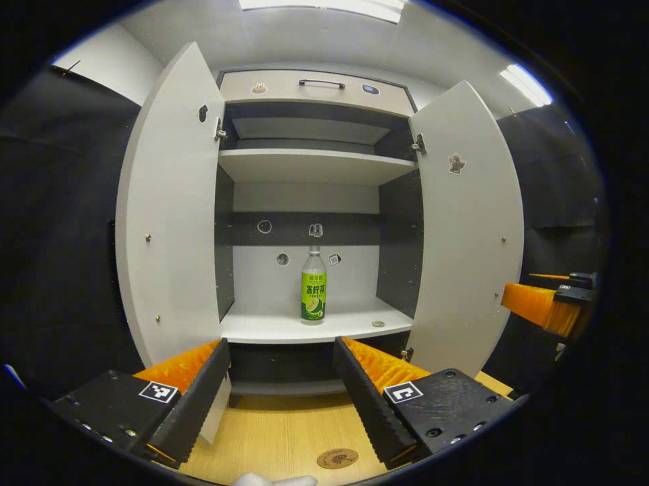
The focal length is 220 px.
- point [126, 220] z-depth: 12.2 cm
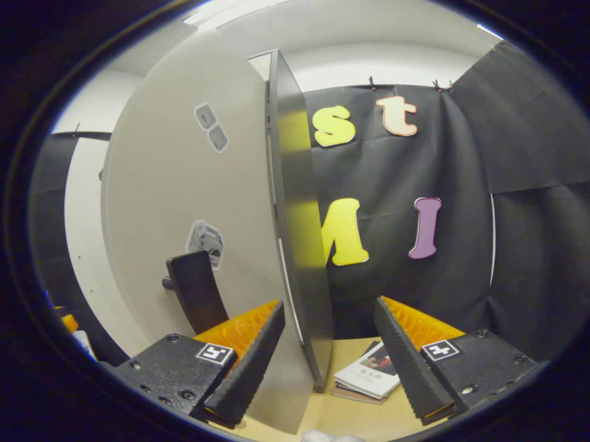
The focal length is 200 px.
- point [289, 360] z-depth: 24.4 cm
